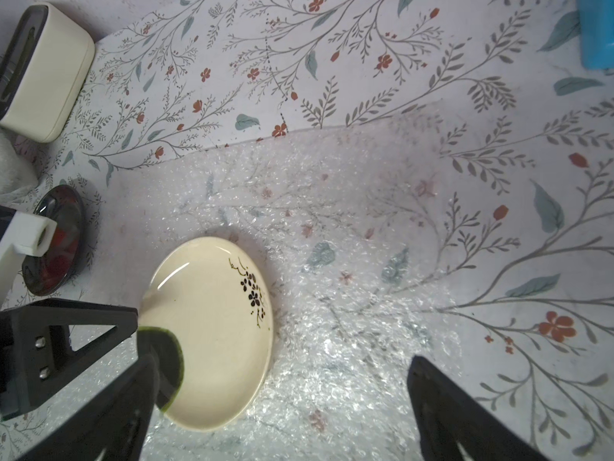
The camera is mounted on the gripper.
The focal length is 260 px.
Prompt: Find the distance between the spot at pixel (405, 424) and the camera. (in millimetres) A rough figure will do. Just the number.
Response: 183

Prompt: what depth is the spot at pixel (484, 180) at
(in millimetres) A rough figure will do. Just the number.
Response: 193

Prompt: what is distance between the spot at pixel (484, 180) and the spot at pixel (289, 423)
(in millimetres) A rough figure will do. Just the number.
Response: 225

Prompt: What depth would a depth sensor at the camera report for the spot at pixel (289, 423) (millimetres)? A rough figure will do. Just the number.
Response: 208

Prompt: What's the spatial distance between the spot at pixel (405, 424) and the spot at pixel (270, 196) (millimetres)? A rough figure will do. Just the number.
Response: 196

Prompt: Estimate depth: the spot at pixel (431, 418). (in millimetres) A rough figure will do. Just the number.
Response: 88

